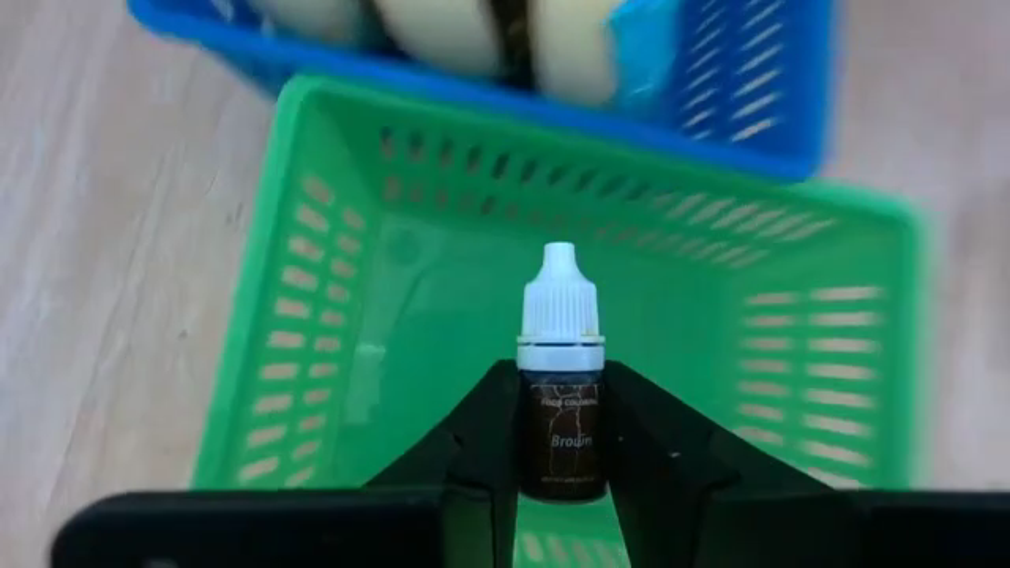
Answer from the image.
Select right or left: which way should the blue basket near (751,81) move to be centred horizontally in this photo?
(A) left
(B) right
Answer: A
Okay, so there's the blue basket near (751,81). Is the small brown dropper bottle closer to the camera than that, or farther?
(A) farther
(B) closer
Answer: B
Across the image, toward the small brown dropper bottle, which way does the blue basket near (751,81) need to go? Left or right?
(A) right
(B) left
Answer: B
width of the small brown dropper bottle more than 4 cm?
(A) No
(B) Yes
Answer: A
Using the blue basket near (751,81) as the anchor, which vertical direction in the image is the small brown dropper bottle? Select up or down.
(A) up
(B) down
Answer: B
